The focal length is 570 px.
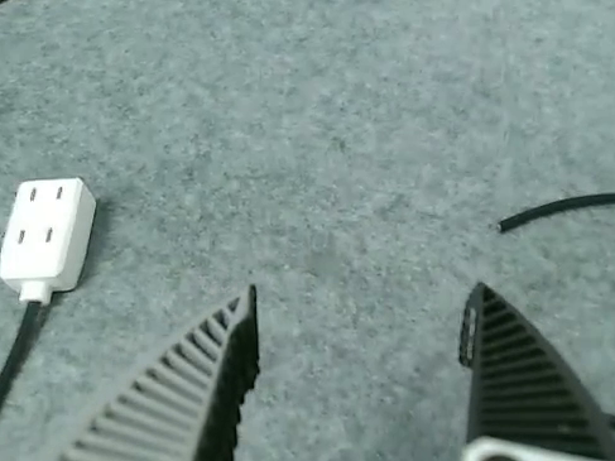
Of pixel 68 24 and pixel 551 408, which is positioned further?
pixel 68 24

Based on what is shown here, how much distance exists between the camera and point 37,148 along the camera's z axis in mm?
301

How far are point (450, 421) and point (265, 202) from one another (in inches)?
4.97

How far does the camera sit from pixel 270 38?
1.162 ft

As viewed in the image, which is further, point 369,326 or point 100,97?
point 100,97

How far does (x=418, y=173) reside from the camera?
0.280 meters

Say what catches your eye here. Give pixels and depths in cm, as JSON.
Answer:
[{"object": "white outlet socket", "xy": [48, 230], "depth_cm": 24.6}]

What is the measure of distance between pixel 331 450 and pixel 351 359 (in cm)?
3.4

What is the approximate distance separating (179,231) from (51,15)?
0.704 feet

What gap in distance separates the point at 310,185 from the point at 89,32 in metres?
0.196

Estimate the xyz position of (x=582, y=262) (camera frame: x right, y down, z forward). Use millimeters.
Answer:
(119, 14, 245)

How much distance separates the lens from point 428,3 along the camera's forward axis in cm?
37.3

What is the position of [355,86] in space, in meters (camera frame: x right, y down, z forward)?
(0.028, -0.083, 0.323)

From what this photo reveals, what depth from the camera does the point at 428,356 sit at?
8.77 inches

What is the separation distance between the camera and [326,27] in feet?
1.180

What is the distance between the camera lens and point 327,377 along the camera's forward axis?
0.720 feet

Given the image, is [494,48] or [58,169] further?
[494,48]

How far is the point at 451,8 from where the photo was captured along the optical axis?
1.207 feet
